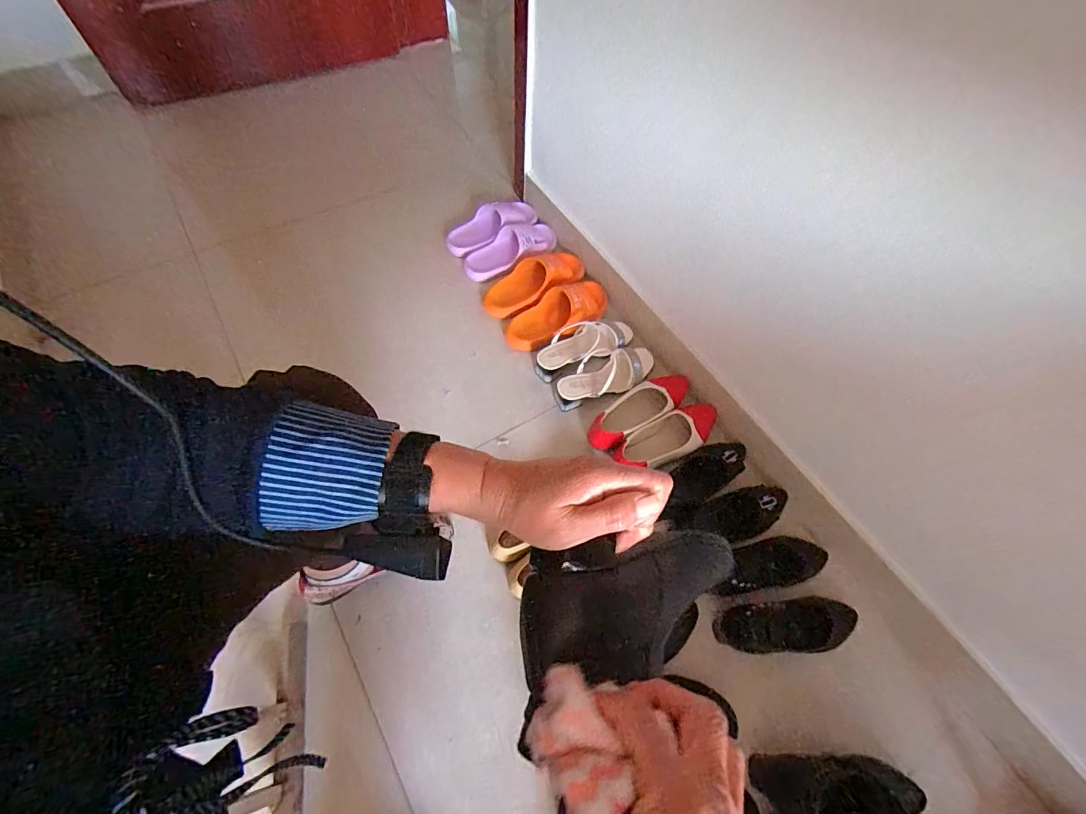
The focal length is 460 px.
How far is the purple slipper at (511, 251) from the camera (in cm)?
110.3
